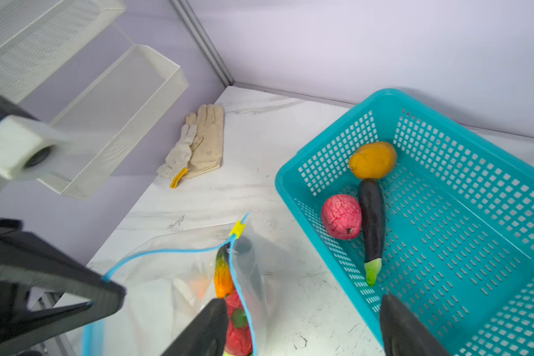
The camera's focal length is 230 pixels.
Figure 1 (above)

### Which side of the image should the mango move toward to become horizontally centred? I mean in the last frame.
left

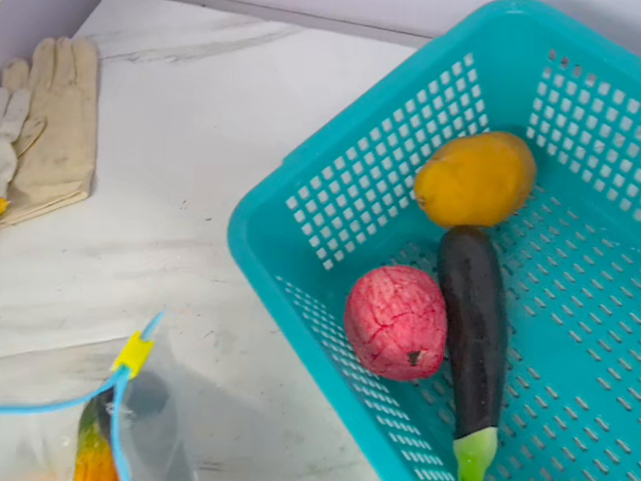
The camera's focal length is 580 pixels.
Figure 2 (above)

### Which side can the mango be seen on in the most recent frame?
right

